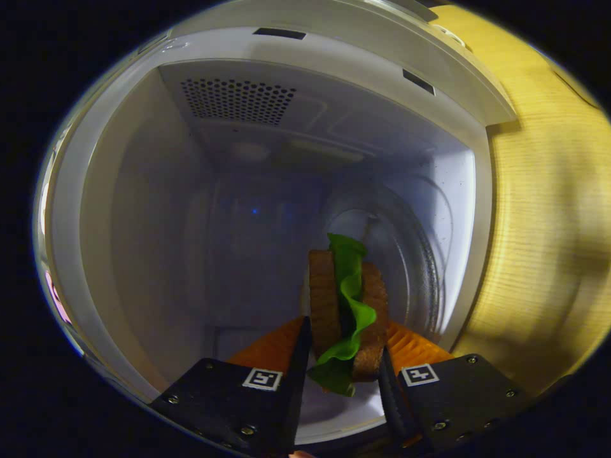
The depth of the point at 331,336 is 8.7 centimetres.
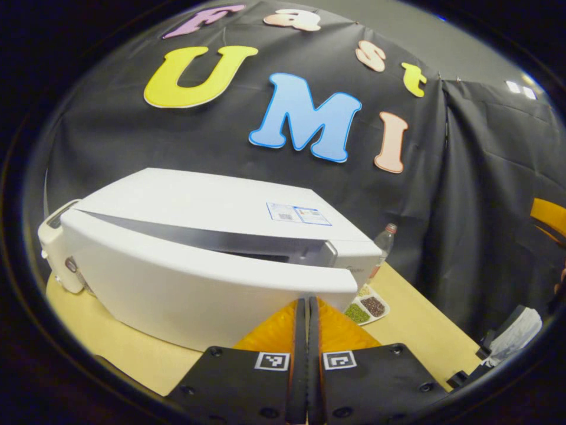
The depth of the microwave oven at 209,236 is 18.6 centimetres.
